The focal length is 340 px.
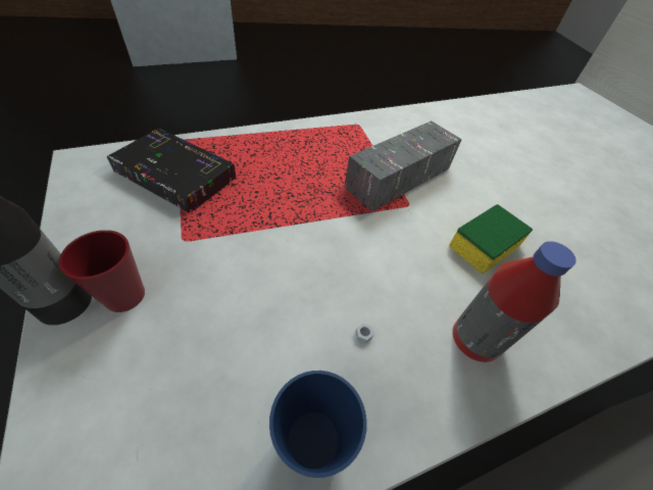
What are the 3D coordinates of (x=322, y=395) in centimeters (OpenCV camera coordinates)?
(-0.3, 14.7, 33.2)

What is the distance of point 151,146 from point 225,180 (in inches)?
5.63

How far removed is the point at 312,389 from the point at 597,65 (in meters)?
1.147

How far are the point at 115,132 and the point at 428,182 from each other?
6.338 feet

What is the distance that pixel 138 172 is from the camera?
0.537 metres

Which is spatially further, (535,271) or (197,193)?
(197,193)

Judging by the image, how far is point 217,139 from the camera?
2.175 ft

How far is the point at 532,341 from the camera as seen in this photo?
43.8 centimetres

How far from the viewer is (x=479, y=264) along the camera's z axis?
19.57 inches

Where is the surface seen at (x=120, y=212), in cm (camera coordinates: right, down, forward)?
(-31.4, -4.9, 52.2)

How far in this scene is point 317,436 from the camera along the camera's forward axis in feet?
1.134

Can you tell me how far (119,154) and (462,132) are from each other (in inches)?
26.65

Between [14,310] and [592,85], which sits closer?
[592,85]

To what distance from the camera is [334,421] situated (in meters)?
0.350

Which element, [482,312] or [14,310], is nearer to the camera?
[482,312]

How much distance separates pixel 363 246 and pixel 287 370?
0.707 feet

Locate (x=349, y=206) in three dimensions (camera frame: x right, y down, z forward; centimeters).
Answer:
(3.8, -6.4, 57.1)

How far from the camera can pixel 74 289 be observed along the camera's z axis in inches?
15.48

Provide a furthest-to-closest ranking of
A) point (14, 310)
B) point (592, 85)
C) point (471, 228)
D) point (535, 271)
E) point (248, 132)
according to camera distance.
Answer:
1. point (14, 310)
2. point (592, 85)
3. point (248, 132)
4. point (471, 228)
5. point (535, 271)

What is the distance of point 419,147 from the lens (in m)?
0.582

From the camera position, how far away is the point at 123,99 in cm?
212.4

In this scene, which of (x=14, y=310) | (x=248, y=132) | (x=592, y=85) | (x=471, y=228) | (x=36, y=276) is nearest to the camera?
(x=36, y=276)

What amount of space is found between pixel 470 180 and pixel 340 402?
19.50 inches
